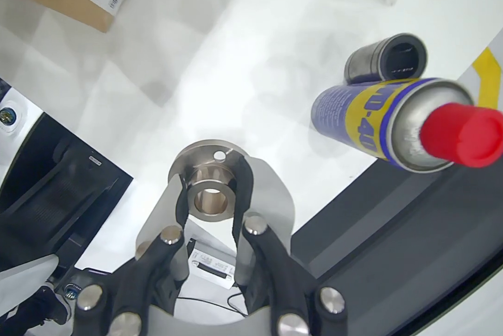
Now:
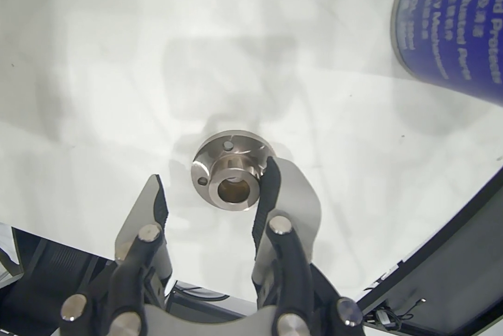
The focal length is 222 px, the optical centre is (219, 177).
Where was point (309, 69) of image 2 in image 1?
[280, 116]
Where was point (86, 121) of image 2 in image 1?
[181, 104]
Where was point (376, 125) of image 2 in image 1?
[300, 146]
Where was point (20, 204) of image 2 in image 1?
[109, 133]
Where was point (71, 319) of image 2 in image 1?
on the gripper
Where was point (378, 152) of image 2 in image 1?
[300, 158]
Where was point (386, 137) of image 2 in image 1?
[304, 152]
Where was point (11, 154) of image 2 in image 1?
[128, 104]
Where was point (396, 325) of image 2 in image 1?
out of view
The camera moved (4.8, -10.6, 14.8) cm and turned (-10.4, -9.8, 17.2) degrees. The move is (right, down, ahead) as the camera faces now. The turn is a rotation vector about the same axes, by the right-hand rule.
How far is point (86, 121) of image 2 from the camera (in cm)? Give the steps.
Same point in image 1: (181, 104)
Lens distortion: small
With the camera's turn undone = (181, 104) rotated by (10.4, 9.8, -17.2) degrees = (190, 69)
Parallax in x = 190 - 86 = 104 px
Pixels from centre = 190 - 219 = -29 px
Depth = (focal length × move right - pixels from centre × move ahead) / parallax = (222 × 4.8 - (-29) × 14.8) / 104 = (1065.6 - (-429.2)) / 104 = 1494.8 / 104 = 14.4 cm
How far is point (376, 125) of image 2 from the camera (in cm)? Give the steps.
Same point in image 1: (300, 146)
Lens distortion: too large to triangulate
Estimated depth ≈ 12.1 cm
